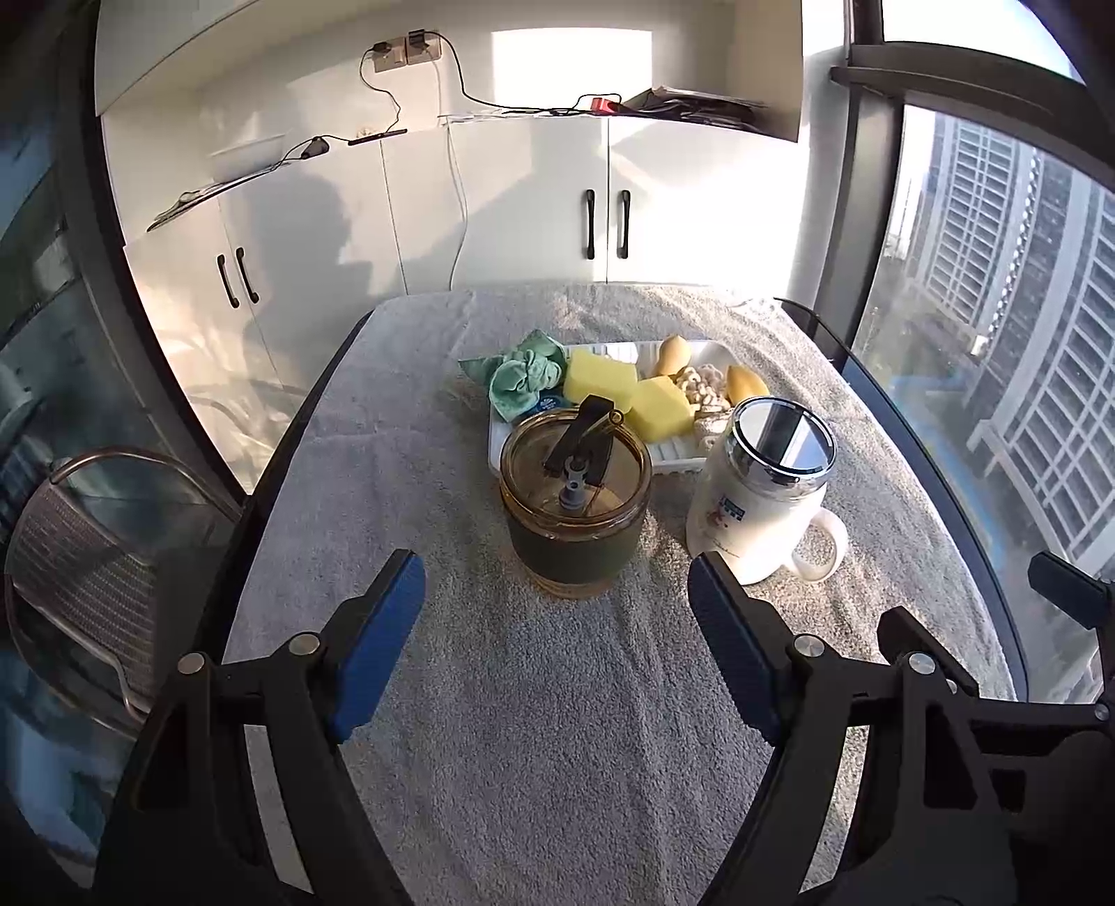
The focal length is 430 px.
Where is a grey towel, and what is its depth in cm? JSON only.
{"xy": [548, 750], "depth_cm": 21.6}
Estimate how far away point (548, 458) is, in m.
0.251
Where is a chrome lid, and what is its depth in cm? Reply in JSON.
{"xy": [780, 448], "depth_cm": 23.0}
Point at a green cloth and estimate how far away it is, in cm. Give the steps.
Pixel: (513, 375)
Endpoints: (487, 390), (557, 343)
Size in the image = √((557 − 487)² + (390 − 343)²) = 84 px
Actual size ≈ 8.0 cm
Distance from the camera = focal length × actual size ÷ size in the image = 430 × 8.0 ÷ 84 = 41.0 cm
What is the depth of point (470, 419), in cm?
43.8
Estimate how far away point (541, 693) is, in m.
0.245
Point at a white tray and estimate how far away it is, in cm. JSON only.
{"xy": [679, 454], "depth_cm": 39.1}
